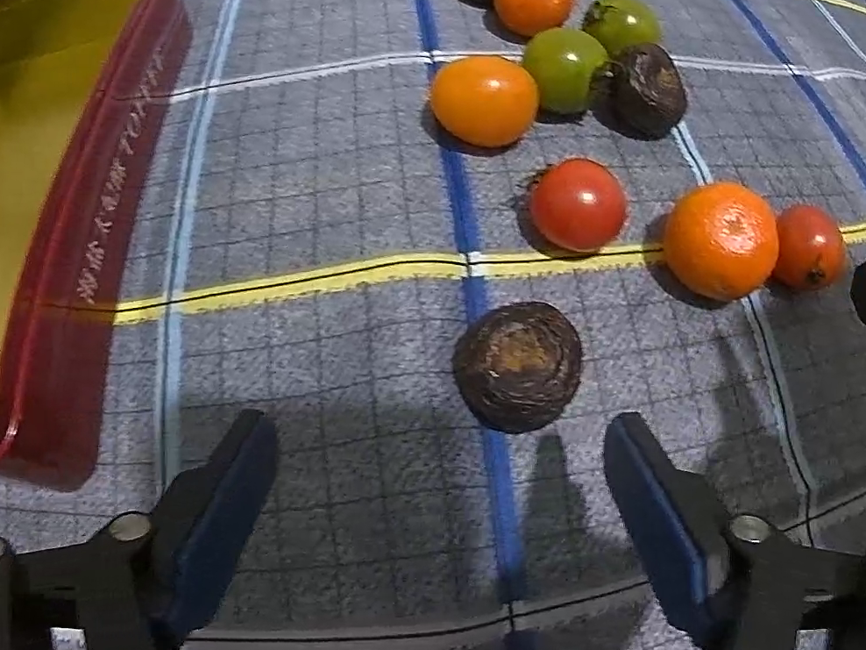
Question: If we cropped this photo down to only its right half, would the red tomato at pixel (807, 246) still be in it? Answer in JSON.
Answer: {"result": "yes"}

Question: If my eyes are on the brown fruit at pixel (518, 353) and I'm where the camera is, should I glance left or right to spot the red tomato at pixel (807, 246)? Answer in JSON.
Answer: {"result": "right"}

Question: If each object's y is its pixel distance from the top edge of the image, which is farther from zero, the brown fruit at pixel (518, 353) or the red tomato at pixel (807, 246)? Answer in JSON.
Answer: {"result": "the brown fruit"}

